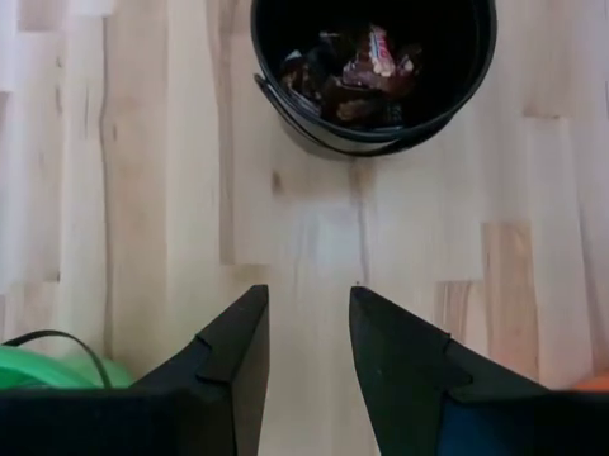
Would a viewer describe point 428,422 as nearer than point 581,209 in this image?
Yes

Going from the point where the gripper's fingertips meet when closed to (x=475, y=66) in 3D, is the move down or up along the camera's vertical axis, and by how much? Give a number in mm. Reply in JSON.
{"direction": "up", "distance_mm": 118}

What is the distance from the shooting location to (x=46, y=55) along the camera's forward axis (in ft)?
1.107

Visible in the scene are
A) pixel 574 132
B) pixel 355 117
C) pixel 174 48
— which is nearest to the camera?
pixel 355 117

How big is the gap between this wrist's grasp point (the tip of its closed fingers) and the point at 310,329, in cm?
23.5

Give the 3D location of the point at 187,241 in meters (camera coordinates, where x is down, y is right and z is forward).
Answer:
(0.011, -0.097, 0.333)

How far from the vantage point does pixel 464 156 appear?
0.364 meters

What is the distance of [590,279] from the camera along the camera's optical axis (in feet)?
1.193

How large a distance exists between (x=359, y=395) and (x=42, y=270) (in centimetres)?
27.8

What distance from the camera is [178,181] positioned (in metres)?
0.338

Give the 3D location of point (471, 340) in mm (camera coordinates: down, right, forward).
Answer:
(93, 137, 348)

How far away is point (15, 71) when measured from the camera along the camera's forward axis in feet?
1.094

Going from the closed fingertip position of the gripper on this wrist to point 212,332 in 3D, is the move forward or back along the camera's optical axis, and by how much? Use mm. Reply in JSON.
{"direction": "back", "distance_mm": 34}

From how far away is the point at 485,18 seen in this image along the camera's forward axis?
25.6 cm

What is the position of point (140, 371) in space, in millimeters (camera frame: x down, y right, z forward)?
(116, -132, 319)

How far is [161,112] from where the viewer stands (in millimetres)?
342

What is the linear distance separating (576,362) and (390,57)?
0.292 m

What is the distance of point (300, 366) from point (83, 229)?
21.1 cm

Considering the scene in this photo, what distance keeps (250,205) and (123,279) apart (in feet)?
0.394

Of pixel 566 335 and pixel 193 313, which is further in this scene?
pixel 566 335

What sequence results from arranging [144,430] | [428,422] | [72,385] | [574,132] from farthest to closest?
[574,132]
[72,385]
[428,422]
[144,430]

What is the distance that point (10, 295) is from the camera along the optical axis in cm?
31.4

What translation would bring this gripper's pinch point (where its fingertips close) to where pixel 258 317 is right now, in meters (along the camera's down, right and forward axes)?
(-0.002, -0.011, -0.026)

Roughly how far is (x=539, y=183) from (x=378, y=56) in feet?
0.626

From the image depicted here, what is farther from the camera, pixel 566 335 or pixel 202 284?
pixel 566 335

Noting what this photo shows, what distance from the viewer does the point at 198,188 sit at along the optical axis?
33.9 cm

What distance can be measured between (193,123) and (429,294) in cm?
24.5
